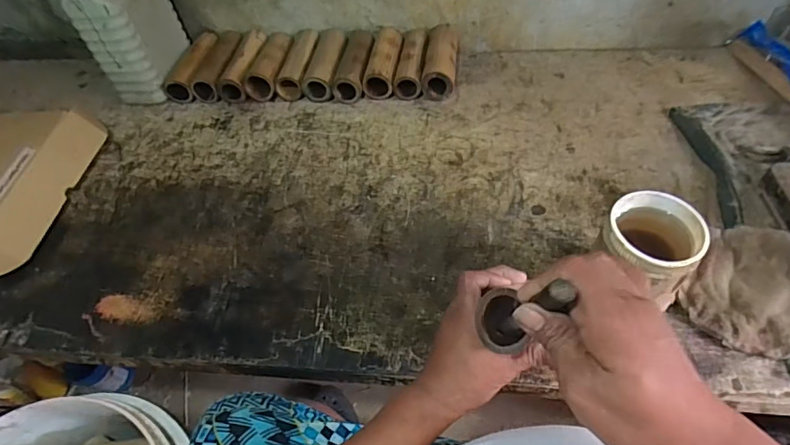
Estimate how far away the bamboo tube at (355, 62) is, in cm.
89.5
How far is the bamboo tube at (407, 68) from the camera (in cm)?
88.7
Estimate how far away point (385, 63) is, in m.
0.863
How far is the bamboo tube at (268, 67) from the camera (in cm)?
91.9
